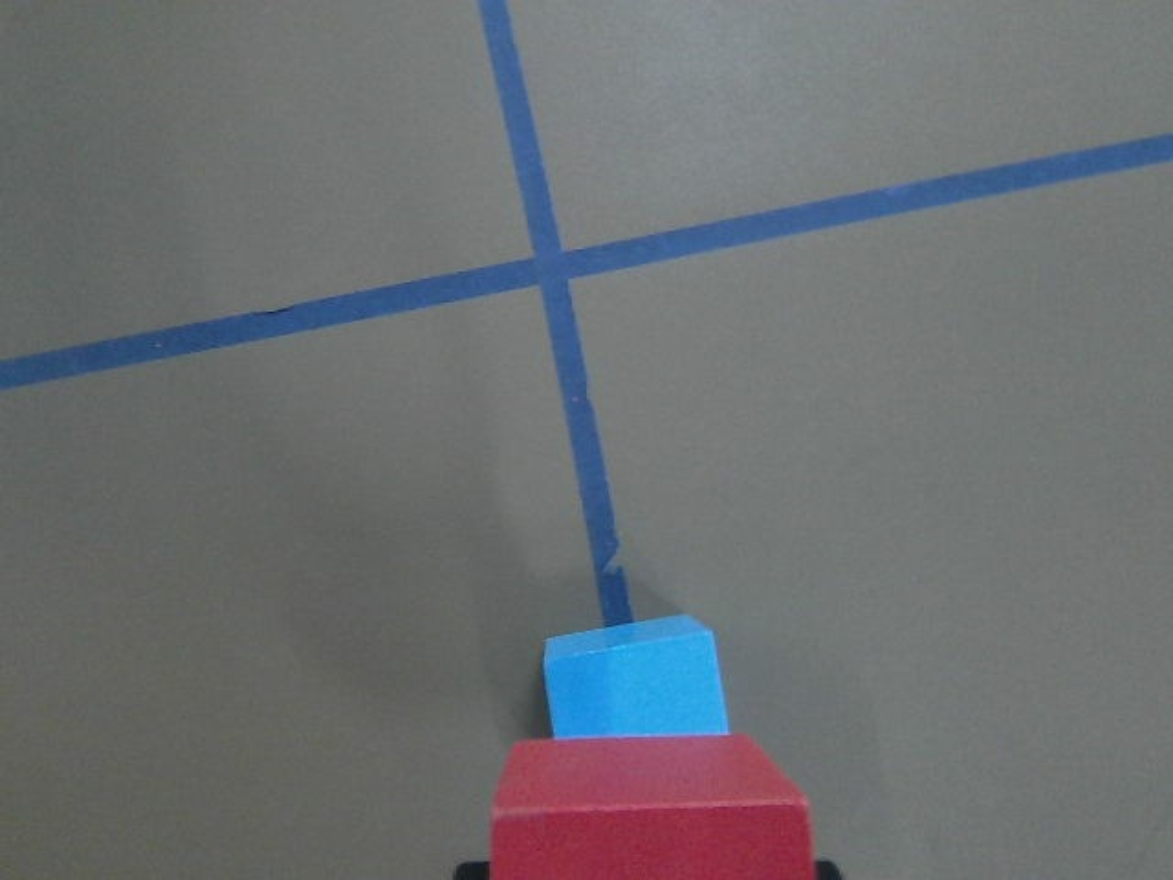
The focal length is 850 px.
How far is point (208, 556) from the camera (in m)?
0.287
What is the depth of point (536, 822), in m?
0.140
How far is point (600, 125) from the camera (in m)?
0.303
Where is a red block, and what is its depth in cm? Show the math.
Pixel: (616, 807)
Opposite edges: (493, 807), (807, 807)
Span in pixels = 807 − 493 = 314 px
Actual span ≈ 5.2 cm
Depth = focal length × actual span / span in pixels = 850 × 5.2 / 314 = 14.1 cm
